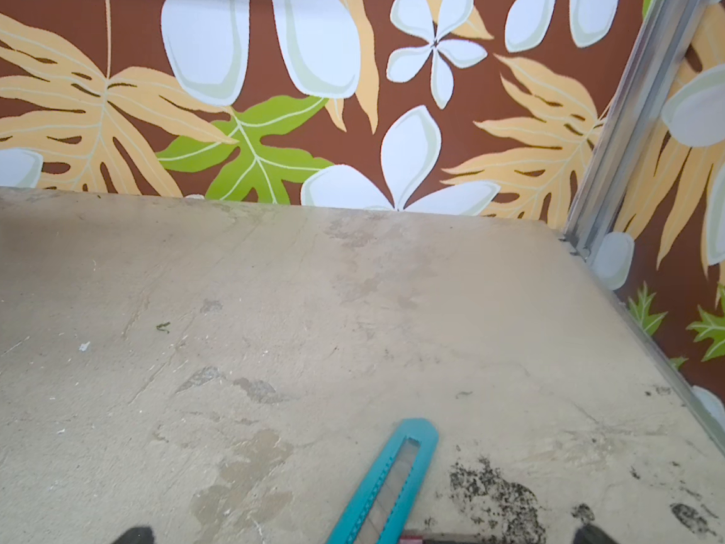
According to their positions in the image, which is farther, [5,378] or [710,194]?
[710,194]

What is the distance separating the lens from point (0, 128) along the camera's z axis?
449 mm

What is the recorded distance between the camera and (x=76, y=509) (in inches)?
7.73

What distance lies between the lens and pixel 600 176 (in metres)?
0.49

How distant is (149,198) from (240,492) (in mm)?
355

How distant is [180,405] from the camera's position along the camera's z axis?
0.25m

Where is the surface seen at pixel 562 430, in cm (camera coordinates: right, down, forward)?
(12.5, 9.3, 25.9)

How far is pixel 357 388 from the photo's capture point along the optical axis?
27.3 centimetres

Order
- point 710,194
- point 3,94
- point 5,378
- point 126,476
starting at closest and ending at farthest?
point 126,476, point 5,378, point 710,194, point 3,94

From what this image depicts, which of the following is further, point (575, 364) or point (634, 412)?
point (575, 364)

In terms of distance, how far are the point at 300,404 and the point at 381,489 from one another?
0.243 ft

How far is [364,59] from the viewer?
1.427 feet

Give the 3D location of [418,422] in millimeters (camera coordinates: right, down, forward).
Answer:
(33, 83, 244)

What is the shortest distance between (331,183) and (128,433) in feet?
1.09

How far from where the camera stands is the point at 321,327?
0.32 m

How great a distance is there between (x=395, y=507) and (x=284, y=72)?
38.7 cm

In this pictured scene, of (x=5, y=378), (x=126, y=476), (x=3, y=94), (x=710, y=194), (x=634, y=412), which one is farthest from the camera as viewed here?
(x=3, y=94)

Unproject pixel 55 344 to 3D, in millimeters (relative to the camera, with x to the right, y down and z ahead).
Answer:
(-208, 46, 282)

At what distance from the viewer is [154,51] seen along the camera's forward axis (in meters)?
0.42

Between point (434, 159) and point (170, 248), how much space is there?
29.2 centimetres

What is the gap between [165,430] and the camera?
0.23m

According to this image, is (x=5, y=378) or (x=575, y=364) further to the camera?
(x=575, y=364)
